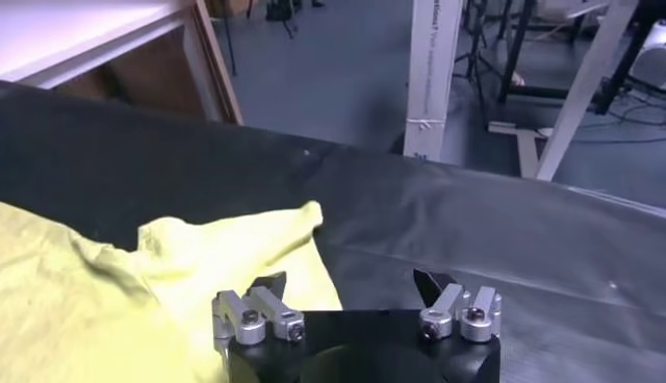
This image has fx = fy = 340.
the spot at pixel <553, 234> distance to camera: 28 cm.
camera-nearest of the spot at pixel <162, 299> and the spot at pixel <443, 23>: The spot at pixel <162, 299>.
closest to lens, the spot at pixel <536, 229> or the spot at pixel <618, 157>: The spot at pixel <536, 229>.
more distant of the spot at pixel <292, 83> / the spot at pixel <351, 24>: The spot at pixel <351, 24>.
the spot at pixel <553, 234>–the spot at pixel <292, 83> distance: 224 cm.
